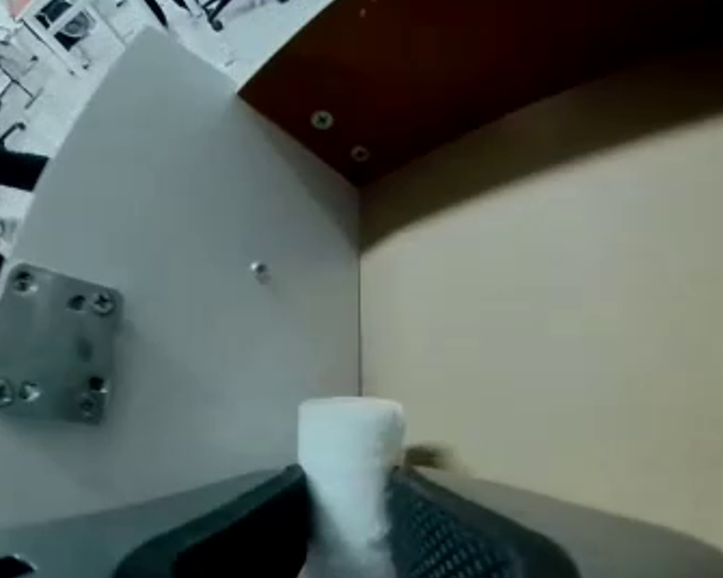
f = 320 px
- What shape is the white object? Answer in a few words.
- Roughly cylindrical
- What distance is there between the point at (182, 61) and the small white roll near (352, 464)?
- 7.5 inches
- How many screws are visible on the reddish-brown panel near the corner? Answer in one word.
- Two
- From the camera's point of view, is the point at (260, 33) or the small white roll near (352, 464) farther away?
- the point at (260, 33)
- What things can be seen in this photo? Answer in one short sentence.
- A white object held between dark gripper fingers, a metal plate with screws, and grey, reddish-brown and beige panels.
